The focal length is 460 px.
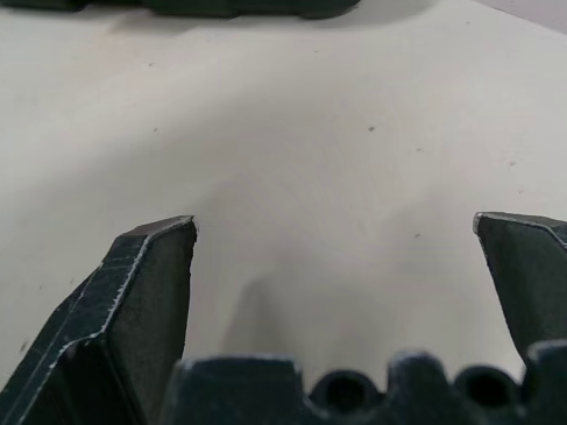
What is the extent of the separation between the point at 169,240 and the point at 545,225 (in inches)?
2.56

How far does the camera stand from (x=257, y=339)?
0.365 ft

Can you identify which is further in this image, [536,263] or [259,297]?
[259,297]

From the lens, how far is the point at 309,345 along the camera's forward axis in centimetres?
11.0

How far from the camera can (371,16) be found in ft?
0.716

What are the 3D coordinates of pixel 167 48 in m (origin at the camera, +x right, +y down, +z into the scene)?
(-0.049, -0.070, 0.197)

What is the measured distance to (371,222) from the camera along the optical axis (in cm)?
13.6

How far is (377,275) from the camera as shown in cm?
12.2

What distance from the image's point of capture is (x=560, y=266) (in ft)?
0.227

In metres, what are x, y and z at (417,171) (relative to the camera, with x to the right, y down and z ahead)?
(0.045, -0.014, 0.151)

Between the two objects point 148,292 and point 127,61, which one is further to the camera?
point 127,61

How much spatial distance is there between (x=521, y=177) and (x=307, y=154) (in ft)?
0.235

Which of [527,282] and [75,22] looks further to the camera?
[75,22]

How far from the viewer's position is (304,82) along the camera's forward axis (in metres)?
0.185

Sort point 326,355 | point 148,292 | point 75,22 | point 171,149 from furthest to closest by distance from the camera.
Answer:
1. point 75,22
2. point 171,149
3. point 326,355
4. point 148,292

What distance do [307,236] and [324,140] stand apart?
0.045 m

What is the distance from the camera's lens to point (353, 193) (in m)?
0.144

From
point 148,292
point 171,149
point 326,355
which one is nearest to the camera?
point 148,292

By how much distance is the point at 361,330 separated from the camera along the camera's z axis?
11.2 centimetres

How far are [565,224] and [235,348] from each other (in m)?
0.075

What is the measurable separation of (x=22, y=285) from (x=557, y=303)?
0.122 metres

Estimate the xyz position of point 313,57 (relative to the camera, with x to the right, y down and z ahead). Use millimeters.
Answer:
(13, -66, 196)
